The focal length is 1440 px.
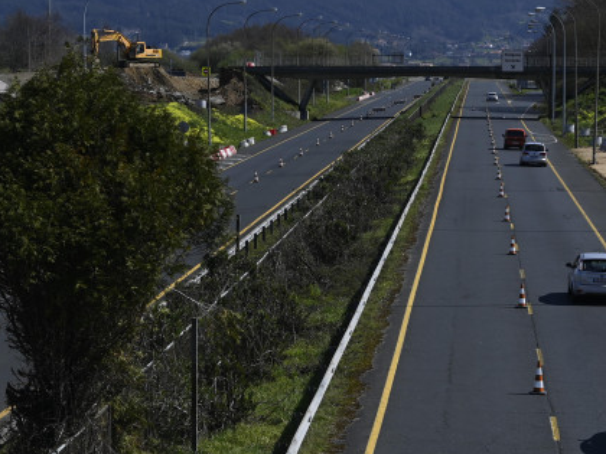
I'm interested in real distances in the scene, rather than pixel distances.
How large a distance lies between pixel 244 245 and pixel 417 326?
31.9 ft

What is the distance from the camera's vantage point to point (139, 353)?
2375 centimetres

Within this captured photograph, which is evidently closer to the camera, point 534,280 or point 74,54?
point 74,54

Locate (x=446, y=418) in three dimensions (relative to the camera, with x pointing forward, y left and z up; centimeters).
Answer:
(2700, -270, -361)

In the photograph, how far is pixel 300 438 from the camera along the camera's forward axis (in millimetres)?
23113

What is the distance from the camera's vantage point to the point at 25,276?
70.5ft

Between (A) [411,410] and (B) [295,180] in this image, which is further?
(B) [295,180]

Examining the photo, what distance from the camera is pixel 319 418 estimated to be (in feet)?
86.6

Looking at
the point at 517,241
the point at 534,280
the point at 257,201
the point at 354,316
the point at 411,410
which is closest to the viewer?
the point at 411,410

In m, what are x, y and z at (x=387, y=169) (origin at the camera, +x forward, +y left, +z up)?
(71.90, -4.21, 2.87)

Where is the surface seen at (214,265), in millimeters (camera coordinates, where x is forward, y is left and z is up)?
(29815, 1838, -808)

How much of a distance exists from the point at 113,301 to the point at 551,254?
102 feet

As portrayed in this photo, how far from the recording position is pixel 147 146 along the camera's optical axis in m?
23.2

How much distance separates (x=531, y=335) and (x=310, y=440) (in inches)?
494

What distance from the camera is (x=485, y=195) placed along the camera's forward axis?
6980 centimetres

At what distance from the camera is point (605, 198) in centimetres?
6856

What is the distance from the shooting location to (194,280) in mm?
36969

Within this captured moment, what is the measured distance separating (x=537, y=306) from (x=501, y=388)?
35.7ft

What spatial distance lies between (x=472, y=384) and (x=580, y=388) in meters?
2.23

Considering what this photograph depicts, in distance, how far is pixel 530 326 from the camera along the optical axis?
37.1 m

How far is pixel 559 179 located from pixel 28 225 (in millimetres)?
59421

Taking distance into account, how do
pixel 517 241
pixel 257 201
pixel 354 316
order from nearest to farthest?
pixel 354 316, pixel 517 241, pixel 257 201
